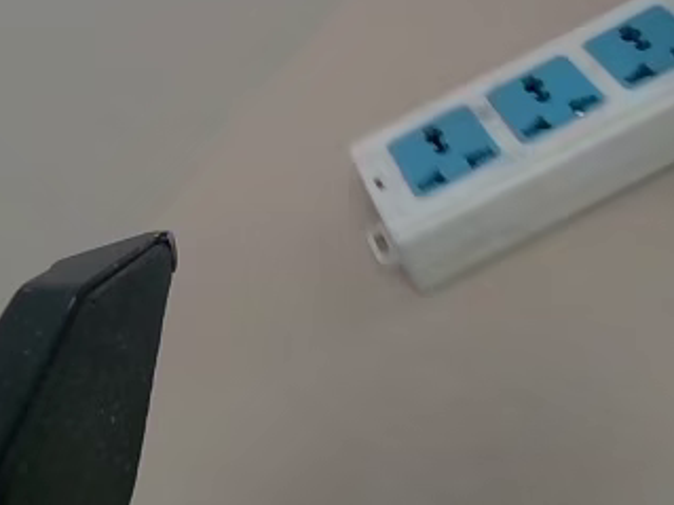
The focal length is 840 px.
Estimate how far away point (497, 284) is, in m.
0.295
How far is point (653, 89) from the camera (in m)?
0.280
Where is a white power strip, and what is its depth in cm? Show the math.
Pixel: (527, 144)
Opposite edges: (558, 39), (632, 182)
Size in the image = √((632 - 558)² + (182 - 39)²) = 161 px
True size ≈ 6.0 cm
Depth = focal length · true size / size in the image = 840 · 6.0 / 161 = 31.3 cm
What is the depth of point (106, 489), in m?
0.079
